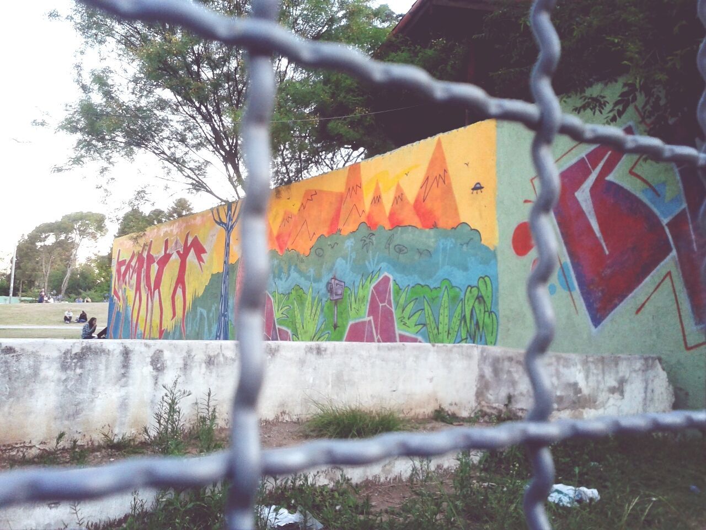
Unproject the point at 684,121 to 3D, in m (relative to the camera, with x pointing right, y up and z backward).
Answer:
(2.68, 1.16, -4.57)

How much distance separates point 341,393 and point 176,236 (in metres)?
8.74

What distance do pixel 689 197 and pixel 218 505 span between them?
4.19m

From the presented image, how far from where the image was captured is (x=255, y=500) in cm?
265

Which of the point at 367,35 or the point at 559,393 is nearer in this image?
the point at 559,393

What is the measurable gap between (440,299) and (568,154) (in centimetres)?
202

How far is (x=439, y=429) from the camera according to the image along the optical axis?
3.73 metres

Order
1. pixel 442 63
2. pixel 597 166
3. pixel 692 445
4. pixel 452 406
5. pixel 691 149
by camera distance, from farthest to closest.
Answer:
pixel 442 63
pixel 597 166
pixel 452 406
pixel 692 445
pixel 691 149

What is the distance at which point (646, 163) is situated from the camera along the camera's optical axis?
4.86m

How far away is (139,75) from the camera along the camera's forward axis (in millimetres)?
10211

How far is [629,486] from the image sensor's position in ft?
9.39

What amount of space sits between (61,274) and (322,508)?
50547 millimetres

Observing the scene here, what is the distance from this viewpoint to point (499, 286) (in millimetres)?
5734

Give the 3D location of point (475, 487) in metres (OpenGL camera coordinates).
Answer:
(0.66, -1.20, -3.05)

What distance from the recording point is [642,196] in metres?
4.86

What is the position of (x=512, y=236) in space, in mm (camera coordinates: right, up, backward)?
(1624, 296, -5766)

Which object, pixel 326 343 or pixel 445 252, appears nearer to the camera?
pixel 326 343

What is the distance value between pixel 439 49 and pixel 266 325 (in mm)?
5072

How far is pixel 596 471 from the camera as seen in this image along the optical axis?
10.4ft

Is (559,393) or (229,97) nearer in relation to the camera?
(559,393)

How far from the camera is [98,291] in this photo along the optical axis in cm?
4112

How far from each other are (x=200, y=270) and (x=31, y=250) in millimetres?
38915

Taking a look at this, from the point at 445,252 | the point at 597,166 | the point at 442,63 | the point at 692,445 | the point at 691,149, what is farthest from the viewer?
the point at 442,63
